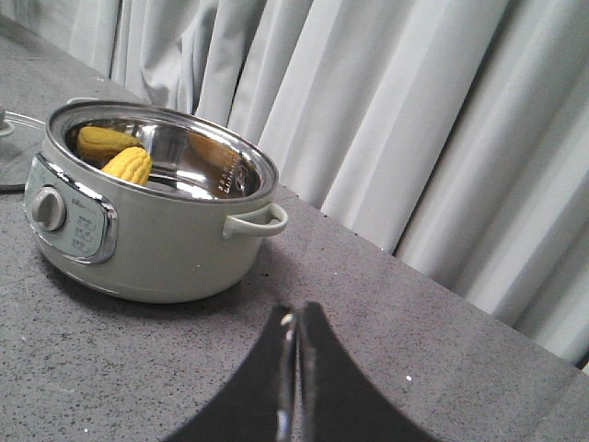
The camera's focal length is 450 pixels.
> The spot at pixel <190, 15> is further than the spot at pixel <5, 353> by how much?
600 mm
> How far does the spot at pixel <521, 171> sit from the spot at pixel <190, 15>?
719 mm
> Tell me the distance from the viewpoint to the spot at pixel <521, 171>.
671 mm
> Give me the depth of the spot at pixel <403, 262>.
755 mm
